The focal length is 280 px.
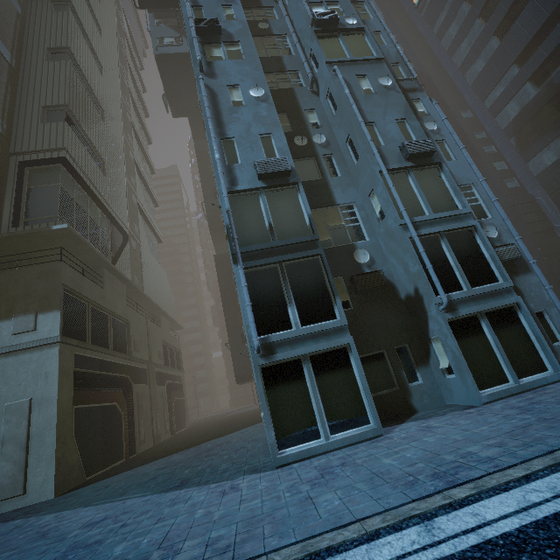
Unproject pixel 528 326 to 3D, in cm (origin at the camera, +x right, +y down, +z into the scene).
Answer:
(807, 152, 908)

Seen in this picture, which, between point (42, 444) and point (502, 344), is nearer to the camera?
point (502, 344)

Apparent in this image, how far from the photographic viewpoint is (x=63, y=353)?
1288 centimetres

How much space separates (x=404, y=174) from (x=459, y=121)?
23955 mm

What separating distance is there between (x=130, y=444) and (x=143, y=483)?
34.3 ft

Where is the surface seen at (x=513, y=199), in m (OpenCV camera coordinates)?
(20.18, -6.93, 24.23)

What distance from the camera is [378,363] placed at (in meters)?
9.80

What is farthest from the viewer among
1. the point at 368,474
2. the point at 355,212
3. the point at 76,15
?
the point at 76,15

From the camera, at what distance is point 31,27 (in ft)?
67.9

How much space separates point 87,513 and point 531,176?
3576 cm

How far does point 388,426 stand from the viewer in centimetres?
830

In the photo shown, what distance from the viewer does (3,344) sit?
41.0 ft

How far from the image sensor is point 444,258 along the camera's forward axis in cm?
986

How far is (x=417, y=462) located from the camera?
16.7 feet

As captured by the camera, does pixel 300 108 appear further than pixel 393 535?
Yes

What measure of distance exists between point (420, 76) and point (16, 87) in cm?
3682

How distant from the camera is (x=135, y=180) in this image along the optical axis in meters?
30.5

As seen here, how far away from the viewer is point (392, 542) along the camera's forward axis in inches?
124

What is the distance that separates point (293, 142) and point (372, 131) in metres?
3.52

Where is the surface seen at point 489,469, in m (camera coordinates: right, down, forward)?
(3.10, 2.81, 4.15)

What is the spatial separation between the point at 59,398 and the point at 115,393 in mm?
5292

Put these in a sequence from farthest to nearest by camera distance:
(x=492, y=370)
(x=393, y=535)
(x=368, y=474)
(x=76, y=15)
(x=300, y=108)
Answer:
(x=76, y=15) → (x=300, y=108) → (x=492, y=370) → (x=368, y=474) → (x=393, y=535)

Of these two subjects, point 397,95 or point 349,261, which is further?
point 397,95
